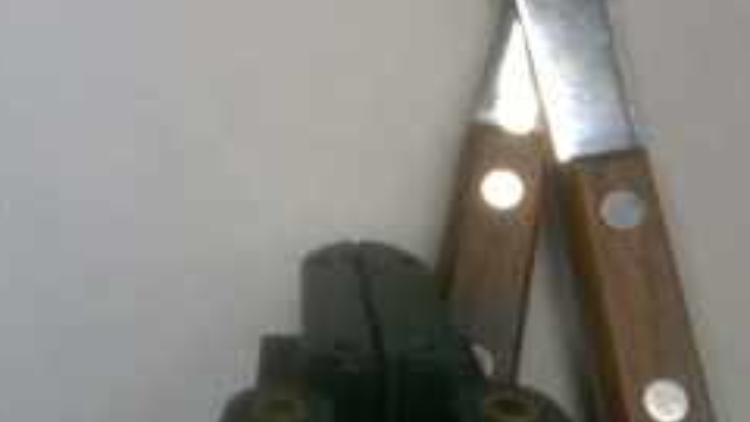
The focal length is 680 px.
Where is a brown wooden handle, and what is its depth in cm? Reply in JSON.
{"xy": [657, 414], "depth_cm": 8.2}
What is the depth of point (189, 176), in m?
0.120
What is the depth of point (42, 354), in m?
0.118
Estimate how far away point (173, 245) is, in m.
0.119
